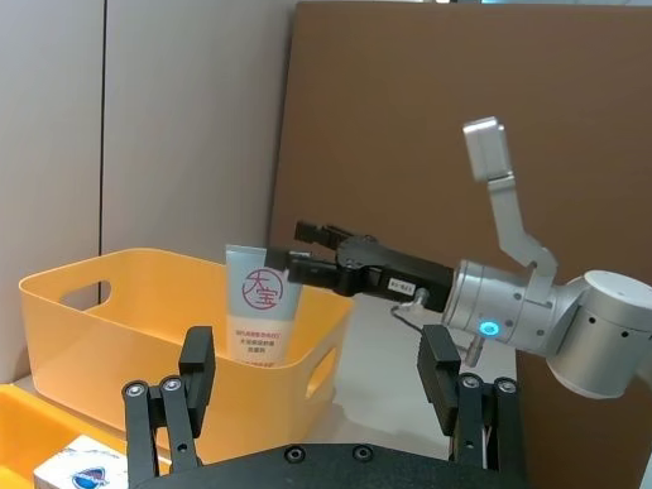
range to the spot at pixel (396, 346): 28 inches.
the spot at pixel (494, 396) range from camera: 6 inches.
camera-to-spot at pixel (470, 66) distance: 31 inches.
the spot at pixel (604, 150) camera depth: 29 inches.
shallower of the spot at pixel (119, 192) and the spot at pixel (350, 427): The spot at pixel (350, 427).
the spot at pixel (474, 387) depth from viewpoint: 6 inches.
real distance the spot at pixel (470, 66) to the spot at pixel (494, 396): 29 inches.
